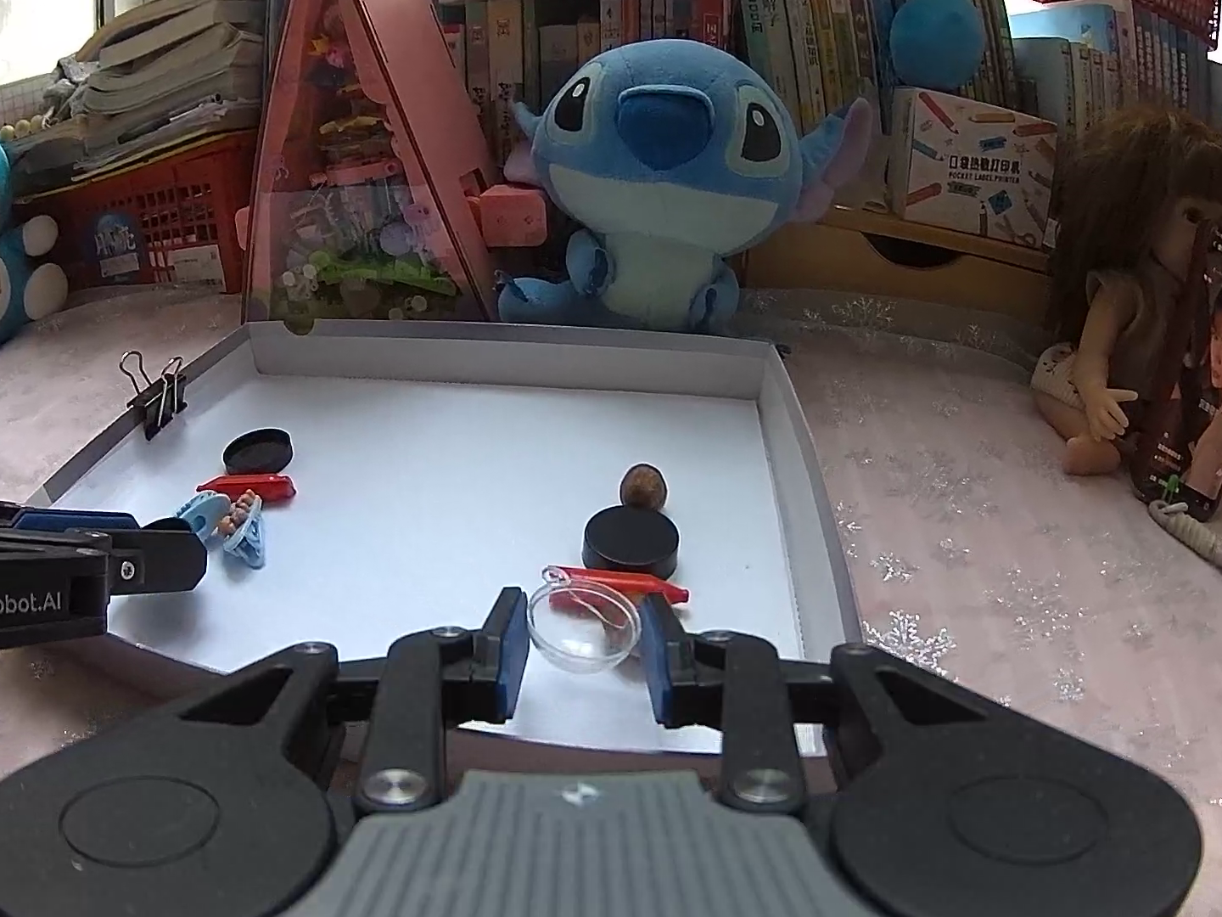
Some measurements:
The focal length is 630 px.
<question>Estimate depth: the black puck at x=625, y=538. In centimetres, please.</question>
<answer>21.9 cm</answer>
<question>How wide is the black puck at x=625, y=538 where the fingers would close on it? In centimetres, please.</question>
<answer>3.3 cm</answer>
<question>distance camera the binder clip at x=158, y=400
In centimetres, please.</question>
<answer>26.4 cm</answer>
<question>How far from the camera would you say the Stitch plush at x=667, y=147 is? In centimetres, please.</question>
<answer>28.2 cm</answer>
